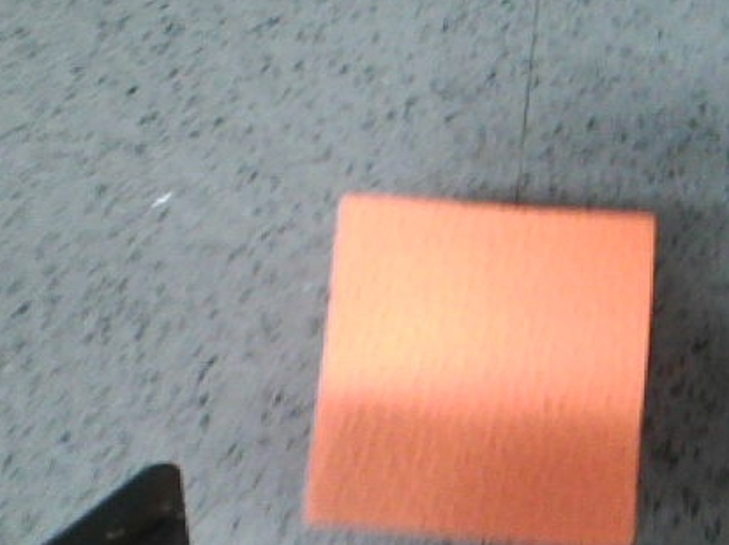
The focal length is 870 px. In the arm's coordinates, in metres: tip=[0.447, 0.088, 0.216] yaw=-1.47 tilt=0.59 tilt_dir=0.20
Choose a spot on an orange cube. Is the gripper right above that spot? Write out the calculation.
Orange cube: at (486, 353)
Where the gripper would land: (498, 508)
Offset right in the image ≈ -0.001 m
Offset up in the image ≈ 0.027 m
Image right, in the arm's axes = (cos(yaw), sin(yaw)) = (cos(-1.47), sin(-1.47)) = (0.101, -0.995)
Image up, in the arm's axes = (-sin(yaw), cos(yaw)) = (0.995, 0.101)
Move = offset right × image right + offset up × image up = -0.001 × (0.101, -0.995) + 0.027 × (0.995, 0.101) = (0.027, 0.004) m
New position = tip + move = (0.447, 0.088) + (0.027, 0.004) = (0.474, 0.092) m
Distance to move = √(0.027² + 0.004²) = 0.027 m
Lined up (within 0.02 m)? 0.027 ≥ 0.02, so no
